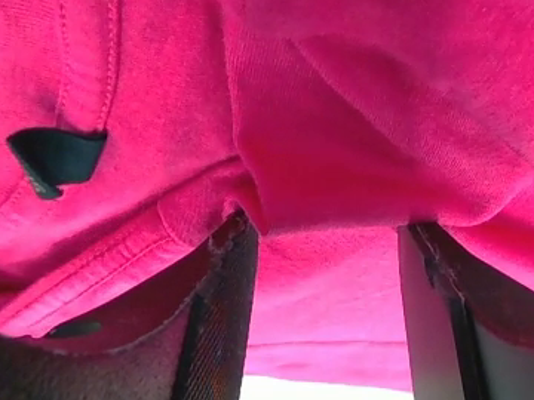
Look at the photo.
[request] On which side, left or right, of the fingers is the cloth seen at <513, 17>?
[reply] right
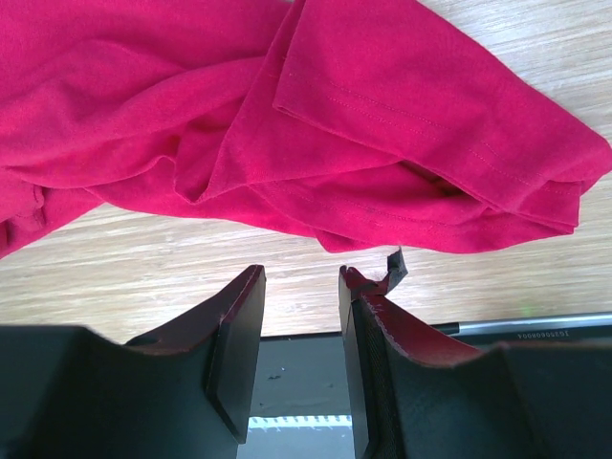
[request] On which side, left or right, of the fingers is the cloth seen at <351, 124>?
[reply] right
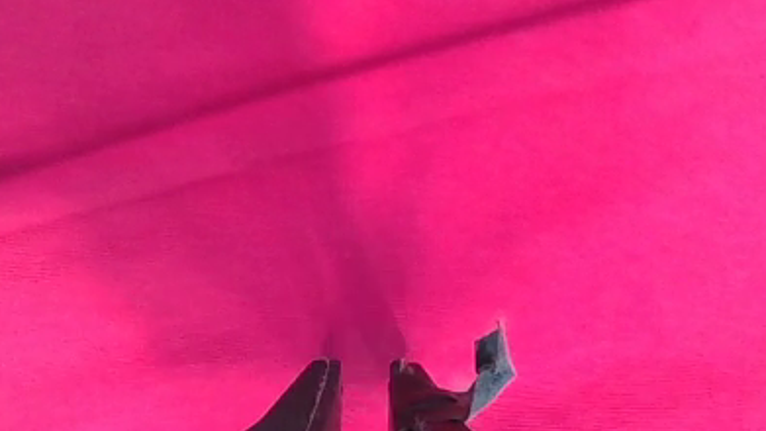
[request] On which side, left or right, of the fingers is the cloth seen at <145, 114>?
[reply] left
